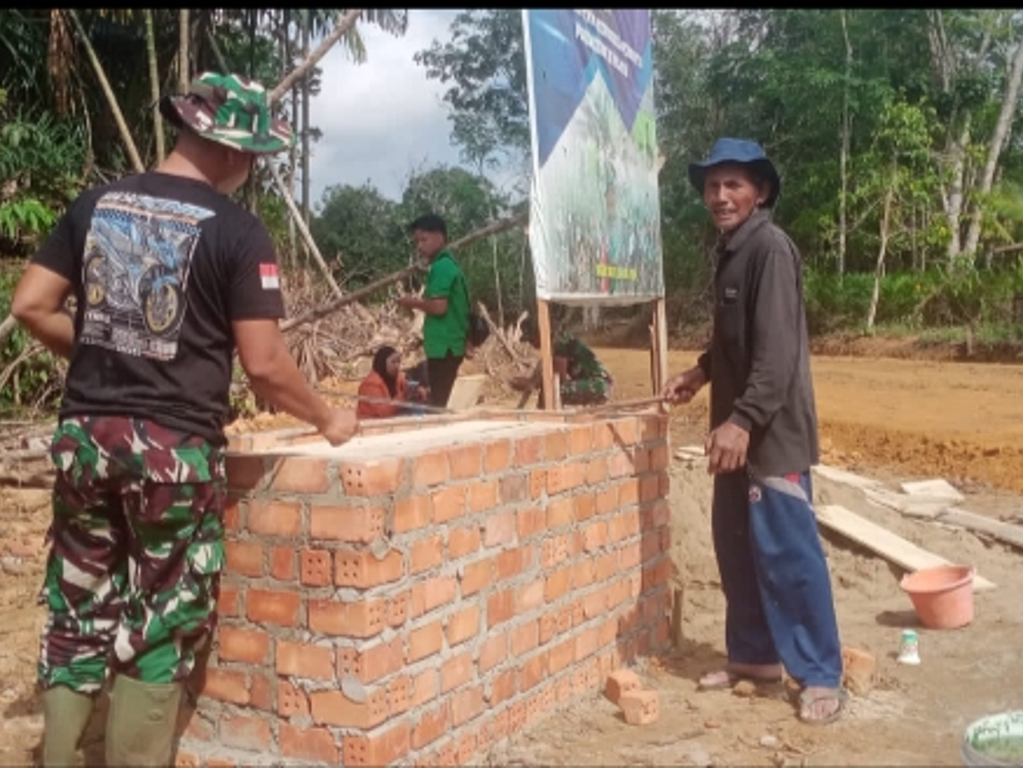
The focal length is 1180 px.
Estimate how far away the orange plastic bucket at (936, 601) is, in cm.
506.6
